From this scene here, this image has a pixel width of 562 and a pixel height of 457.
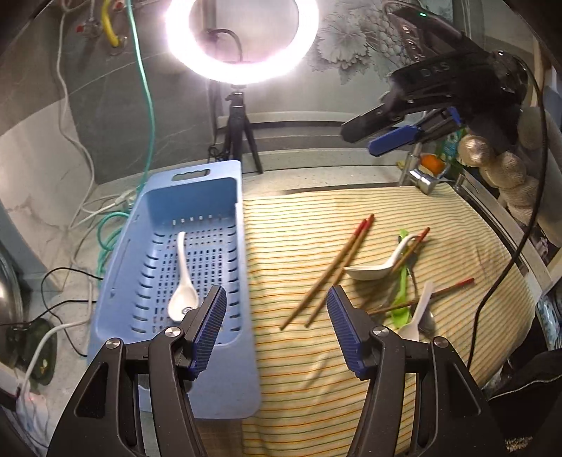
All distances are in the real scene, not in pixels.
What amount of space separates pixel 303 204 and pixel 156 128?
1.210ft

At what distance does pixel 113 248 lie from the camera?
315mm

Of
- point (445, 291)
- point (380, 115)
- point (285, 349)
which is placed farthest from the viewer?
point (445, 291)

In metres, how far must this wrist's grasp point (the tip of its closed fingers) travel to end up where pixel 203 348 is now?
0.063

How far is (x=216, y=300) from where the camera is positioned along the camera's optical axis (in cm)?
10.2

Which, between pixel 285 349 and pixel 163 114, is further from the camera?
pixel 163 114

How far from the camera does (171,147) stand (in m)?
0.434

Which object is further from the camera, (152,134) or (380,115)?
(152,134)

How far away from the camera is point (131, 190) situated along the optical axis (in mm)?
365

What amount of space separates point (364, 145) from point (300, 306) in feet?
1.577

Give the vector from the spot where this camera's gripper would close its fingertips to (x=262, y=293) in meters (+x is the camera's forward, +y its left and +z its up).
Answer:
(0.113, 0.017, -0.035)

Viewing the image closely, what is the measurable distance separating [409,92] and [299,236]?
241 mm

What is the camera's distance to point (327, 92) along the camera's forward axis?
1.501 feet

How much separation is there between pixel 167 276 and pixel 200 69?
33.6 centimetres

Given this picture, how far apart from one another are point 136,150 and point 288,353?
1.705ft

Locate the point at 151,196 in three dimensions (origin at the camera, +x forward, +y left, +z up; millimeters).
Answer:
(324, 217, 63)

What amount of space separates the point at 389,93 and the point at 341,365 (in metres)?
0.233

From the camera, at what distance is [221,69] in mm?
277

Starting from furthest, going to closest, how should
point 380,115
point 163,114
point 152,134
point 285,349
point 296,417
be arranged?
point 163,114 > point 152,134 > point 285,349 > point 296,417 > point 380,115

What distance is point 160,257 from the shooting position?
1.014 feet

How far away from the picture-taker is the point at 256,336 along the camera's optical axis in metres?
0.209

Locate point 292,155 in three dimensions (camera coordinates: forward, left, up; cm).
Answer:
(50.1, -3.7, 18.7)

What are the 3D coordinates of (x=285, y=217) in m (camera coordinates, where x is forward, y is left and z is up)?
(0.337, -0.013, 0.024)

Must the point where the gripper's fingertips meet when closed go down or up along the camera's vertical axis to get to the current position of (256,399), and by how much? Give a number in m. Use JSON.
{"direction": "down", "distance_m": 0.090}

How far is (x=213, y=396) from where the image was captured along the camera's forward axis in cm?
12.6

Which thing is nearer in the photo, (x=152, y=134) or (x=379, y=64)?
(x=152, y=134)

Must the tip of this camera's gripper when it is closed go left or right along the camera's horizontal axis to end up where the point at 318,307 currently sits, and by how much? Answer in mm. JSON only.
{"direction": "right", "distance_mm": 46}
